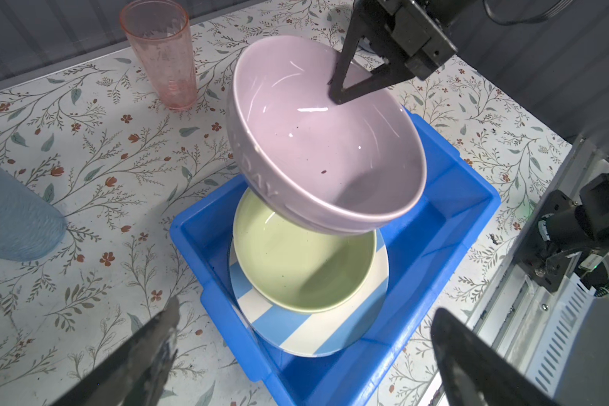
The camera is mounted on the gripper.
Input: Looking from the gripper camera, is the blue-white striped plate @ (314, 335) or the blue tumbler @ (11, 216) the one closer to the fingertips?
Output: The blue-white striped plate.
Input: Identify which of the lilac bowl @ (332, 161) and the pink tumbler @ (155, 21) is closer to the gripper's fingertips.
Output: The lilac bowl.
